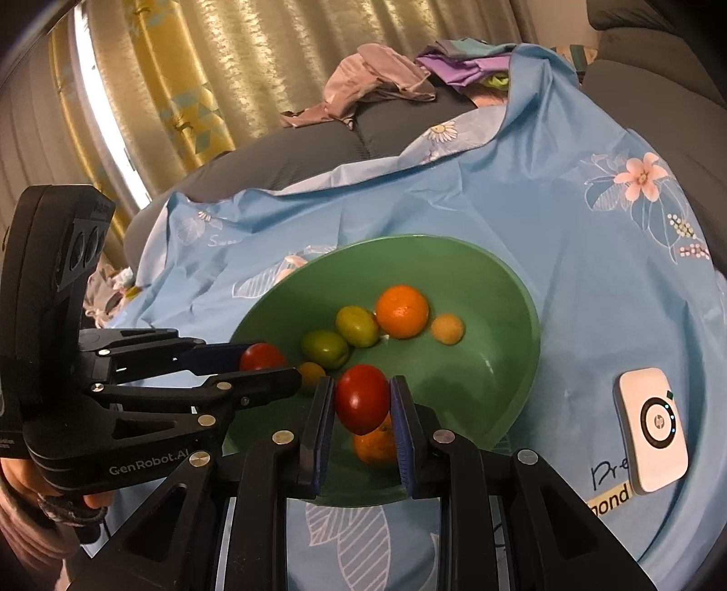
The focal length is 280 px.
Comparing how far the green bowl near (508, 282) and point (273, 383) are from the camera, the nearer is point (273, 383).
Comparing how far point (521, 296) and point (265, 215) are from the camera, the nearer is point (521, 296).
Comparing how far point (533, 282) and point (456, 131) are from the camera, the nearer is point (533, 282).
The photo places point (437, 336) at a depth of 222 mm.
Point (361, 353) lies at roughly 245 mm from the camera.
